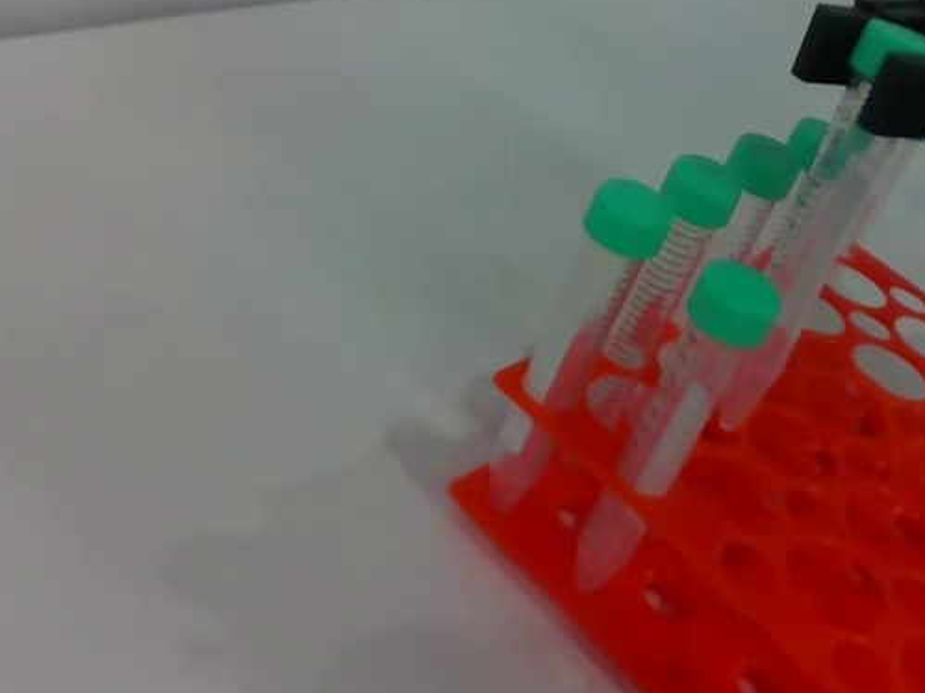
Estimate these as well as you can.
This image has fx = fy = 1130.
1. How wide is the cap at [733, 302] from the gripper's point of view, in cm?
2.0cm.
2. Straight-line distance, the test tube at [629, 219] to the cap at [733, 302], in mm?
33mm.
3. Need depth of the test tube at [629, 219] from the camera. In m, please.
0.273m.
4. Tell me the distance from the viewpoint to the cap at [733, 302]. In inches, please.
10.3in.
